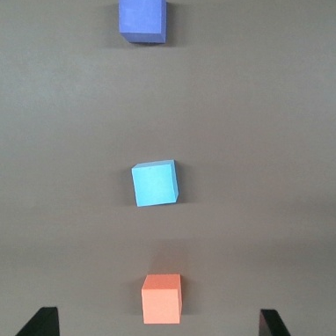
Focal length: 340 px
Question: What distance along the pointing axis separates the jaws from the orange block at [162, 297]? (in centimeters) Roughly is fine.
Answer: 38 cm along the approach axis.

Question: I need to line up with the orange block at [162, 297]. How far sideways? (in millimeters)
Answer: 24 mm left.

